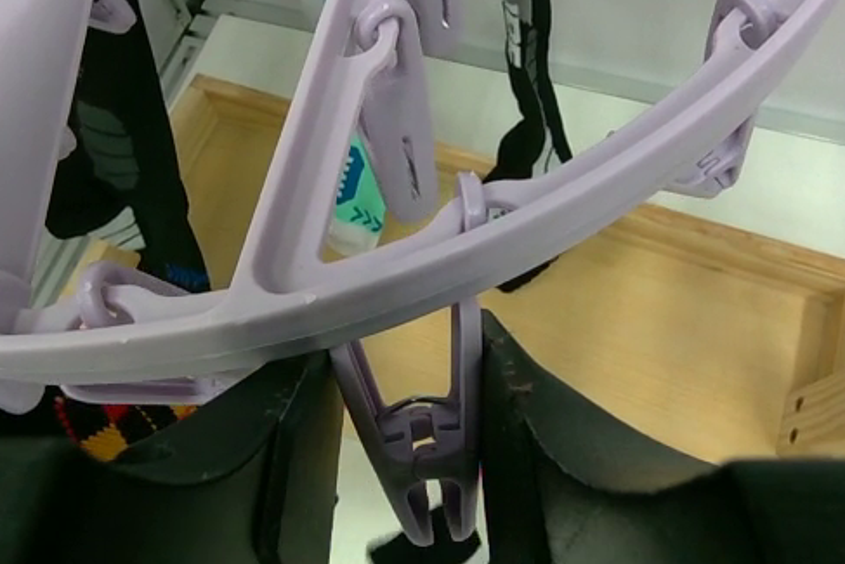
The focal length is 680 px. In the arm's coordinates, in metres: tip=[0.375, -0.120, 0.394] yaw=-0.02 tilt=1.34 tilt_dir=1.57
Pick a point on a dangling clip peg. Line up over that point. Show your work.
Dangling clip peg: at (427, 439)
Spot straight below the gripper: (435, 502)
Error right in the picture ≈ 0.005 m
Error up in the picture ≈ -0.027 m, ignoring height (the point only appears above the landing spot because of the viewpoint)
Picture right, in the arm's axes = (cos(yaw), sin(yaw)) = (cos(-0.02), sin(-0.02)) = (1.000, -0.020)
Picture up, in the arm's axes = (-sin(yaw), cos(yaw)) = (0.020, 1.000)
Move = error right × picture right + error up × picture up = 0.005 × (1.000, -0.020) + (-0.027) × (0.020, 1.000) = (0.004, -0.027) m
New position = tip + move = (0.375, -0.120) + (0.004, -0.027) = (0.379, -0.147) m
Length of the move = √(0.004² + (-0.027)²) = 0.027 m
Lined up before the move (within 0.02 m)? 0.027 ≥ 0.02, so no
